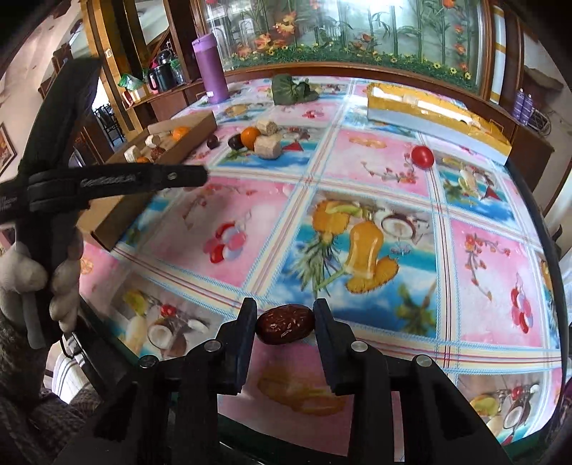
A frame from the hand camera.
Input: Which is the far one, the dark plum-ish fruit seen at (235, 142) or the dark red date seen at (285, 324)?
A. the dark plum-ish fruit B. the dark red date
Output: A
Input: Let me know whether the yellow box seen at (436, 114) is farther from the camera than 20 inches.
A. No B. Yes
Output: A
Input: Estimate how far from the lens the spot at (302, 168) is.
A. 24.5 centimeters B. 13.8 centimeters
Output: A
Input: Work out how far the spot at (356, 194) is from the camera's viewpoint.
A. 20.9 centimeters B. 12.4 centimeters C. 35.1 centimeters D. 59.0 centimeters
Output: A
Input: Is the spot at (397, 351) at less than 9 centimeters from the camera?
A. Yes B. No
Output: B
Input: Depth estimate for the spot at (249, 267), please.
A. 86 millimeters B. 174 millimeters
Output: B
